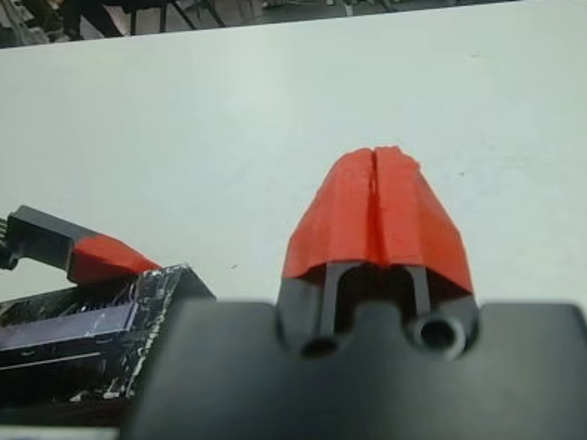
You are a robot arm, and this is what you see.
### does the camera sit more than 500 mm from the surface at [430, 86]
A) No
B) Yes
A)

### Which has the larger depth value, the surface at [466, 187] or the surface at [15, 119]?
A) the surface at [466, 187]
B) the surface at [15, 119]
B)

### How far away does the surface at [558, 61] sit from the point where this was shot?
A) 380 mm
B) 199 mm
A)

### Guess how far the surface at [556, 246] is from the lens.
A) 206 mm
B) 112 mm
A)

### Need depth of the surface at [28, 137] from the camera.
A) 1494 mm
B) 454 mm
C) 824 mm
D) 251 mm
B)

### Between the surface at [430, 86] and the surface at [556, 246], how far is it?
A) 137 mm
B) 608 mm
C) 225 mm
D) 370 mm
C)

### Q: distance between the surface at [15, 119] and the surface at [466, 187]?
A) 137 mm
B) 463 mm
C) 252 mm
B)

